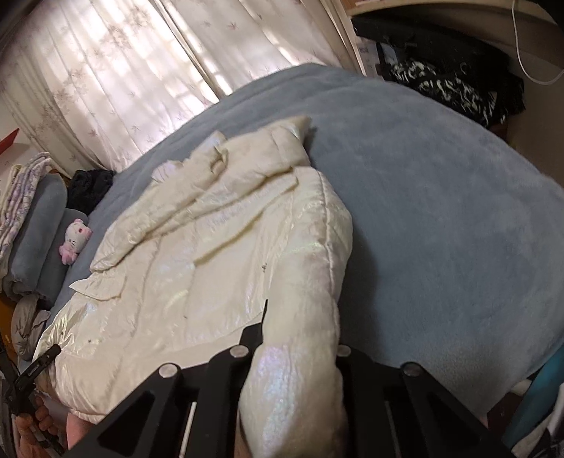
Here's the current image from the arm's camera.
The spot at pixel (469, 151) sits 0.229 m from the camera.
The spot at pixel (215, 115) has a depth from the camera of 0.958 m.
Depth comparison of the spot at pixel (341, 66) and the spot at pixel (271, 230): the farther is the spot at pixel (341, 66).
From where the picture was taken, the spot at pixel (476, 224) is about 0.166 m away.
